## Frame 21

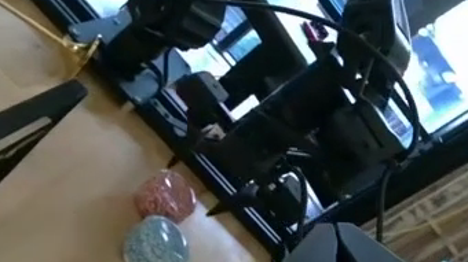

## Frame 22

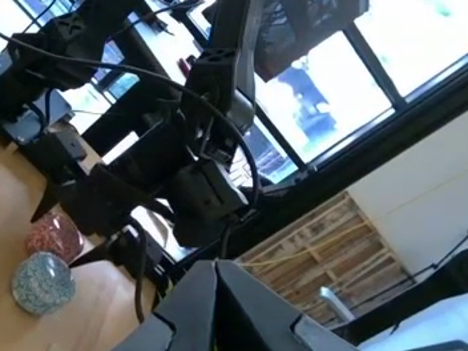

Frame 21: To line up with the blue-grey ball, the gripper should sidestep left.
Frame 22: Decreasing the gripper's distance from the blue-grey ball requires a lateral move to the left.
